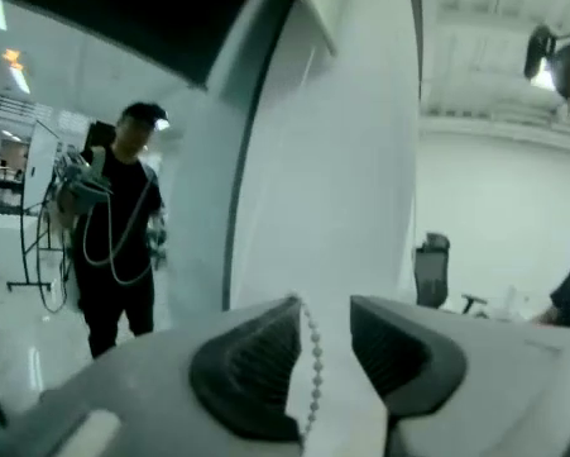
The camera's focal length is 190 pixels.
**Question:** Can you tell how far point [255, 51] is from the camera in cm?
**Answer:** 43.1

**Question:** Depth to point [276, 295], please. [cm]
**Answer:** 37.8

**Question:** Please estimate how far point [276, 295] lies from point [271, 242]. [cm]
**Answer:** 10.7

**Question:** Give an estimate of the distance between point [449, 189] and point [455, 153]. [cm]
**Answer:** 47.2

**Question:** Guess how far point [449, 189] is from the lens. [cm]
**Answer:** 173.2

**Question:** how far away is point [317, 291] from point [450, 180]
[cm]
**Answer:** 245.6

